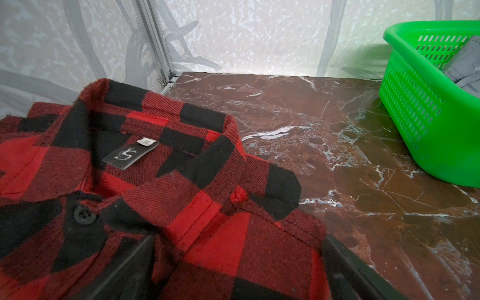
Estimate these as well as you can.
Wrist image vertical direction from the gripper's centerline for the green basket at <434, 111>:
up
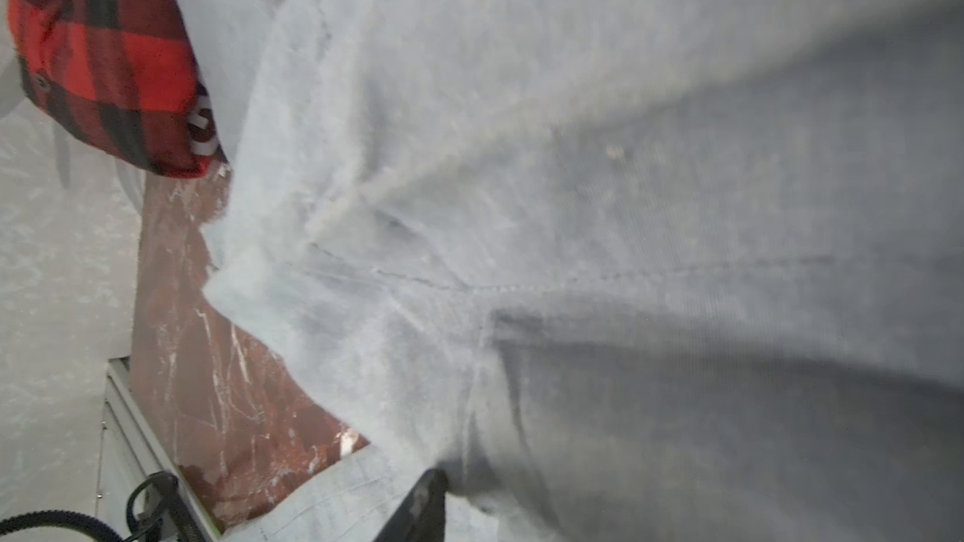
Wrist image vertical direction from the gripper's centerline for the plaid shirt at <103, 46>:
up
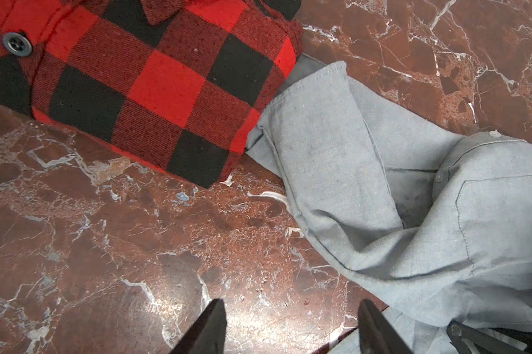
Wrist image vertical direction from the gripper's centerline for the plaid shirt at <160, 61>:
up
